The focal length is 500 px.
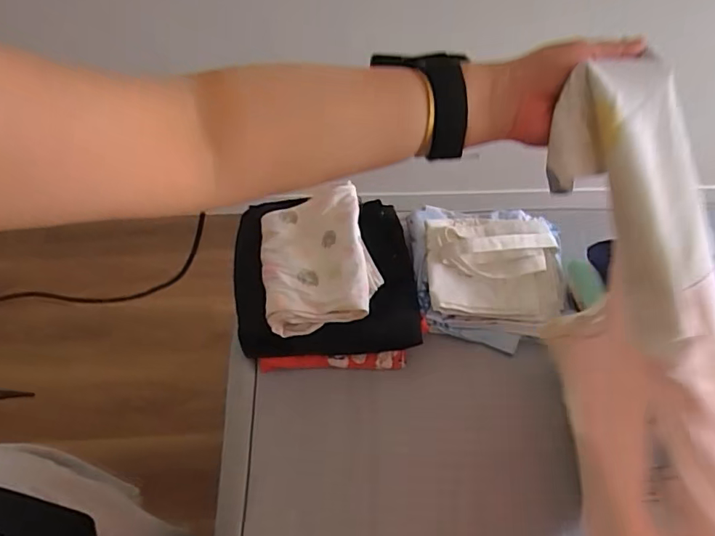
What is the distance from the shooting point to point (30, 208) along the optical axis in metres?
0.240

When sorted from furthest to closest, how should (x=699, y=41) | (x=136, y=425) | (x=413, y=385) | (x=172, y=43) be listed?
1. (x=136, y=425)
2. (x=699, y=41)
3. (x=413, y=385)
4. (x=172, y=43)

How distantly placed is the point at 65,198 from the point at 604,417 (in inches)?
22.46

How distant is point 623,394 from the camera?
51.7cm

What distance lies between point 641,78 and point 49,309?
1.509m

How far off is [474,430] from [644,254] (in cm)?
45.5

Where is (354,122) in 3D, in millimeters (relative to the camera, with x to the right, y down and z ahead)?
(-2, -91, 310)

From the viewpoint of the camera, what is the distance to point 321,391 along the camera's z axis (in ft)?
2.334

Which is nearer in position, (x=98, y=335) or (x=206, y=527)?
(x=206, y=527)

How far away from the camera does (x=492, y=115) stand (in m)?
0.330

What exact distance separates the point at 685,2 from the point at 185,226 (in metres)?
1.350

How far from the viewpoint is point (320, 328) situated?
721mm

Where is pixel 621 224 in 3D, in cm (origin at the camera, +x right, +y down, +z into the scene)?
(16.7, -2.7, 31.4)

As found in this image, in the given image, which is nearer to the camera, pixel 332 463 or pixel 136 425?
pixel 332 463

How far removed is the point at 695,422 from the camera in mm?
278

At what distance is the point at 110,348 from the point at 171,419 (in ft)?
0.909

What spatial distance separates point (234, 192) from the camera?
30.1 centimetres

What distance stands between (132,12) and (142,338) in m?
1.248

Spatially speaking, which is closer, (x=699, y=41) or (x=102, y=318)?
(x=699, y=41)

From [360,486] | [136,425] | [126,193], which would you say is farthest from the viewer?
[136,425]

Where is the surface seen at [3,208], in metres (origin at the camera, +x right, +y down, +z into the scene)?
(-0.167, -0.028, 0.235)

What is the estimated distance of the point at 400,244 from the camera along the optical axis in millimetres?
806

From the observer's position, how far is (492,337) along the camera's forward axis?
748mm
